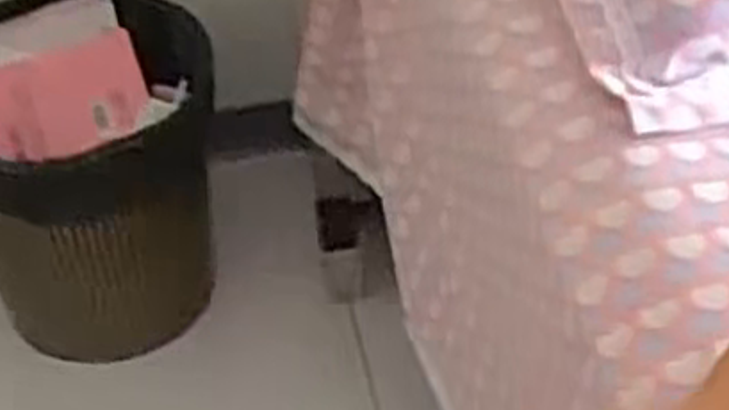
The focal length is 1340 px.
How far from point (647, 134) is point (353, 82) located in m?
0.477

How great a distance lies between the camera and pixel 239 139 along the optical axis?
4.489 ft

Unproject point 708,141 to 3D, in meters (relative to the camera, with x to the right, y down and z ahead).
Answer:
(0.171, -0.031, 0.674)

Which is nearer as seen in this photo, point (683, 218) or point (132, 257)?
point (683, 218)

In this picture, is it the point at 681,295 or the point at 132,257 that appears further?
the point at 132,257

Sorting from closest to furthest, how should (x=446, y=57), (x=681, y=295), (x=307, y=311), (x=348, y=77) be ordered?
(x=681, y=295) < (x=446, y=57) < (x=348, y=77) < (x=307, y=311)

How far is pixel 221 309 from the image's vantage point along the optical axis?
4.055ft

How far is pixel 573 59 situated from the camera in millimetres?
742

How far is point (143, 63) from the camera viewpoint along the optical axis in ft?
3.933

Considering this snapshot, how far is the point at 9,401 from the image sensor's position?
1.473 m

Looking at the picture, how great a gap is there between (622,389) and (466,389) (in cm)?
32.9

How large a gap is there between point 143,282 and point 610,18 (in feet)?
1.967

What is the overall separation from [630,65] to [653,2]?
3.4 cm

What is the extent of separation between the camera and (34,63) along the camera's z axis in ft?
3.811

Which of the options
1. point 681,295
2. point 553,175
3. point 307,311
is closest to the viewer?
point 681,295

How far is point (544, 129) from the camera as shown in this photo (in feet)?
2.298

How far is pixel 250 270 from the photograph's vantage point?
3.978 feet

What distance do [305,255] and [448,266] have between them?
1.101ft

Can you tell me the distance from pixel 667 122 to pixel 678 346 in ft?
0.430

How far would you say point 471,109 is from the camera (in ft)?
2.479

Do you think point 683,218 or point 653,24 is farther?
point 653,24

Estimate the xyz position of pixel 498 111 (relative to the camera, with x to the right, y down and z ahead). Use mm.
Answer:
(71, -50, 723)

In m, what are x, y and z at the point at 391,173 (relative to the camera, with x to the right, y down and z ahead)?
(0.021, -0.024, 1.048)
